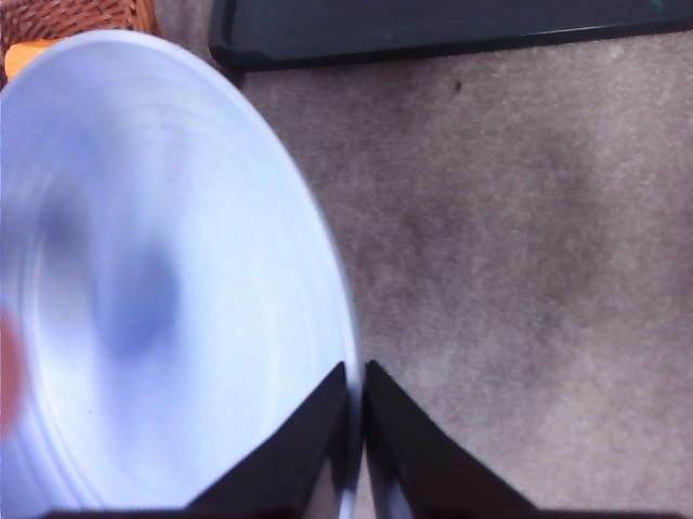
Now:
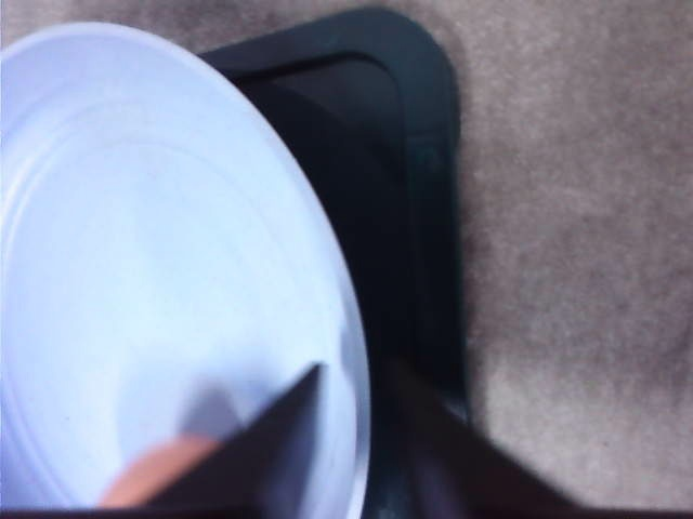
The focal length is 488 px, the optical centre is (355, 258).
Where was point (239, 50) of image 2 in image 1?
out of view
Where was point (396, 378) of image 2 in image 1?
on the gripper
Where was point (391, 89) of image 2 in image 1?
out of view
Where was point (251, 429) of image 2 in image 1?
on the gripper
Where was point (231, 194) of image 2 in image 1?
out of view
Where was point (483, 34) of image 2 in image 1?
out of view
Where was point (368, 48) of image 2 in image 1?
out of view
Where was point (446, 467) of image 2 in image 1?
on the gripper
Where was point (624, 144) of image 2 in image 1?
out of view
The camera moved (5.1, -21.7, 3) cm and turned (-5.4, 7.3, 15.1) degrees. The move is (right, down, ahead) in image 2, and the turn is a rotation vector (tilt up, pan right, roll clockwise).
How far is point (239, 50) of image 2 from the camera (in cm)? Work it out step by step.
Same point in image 1: out of view, so can't triangulate
Depth by eye ≈ 14.1 cm
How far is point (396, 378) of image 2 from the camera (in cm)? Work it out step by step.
Same point in image 1: it moves with the camera, so can't triangulate
Depth by eye ≈ 11.7 cm
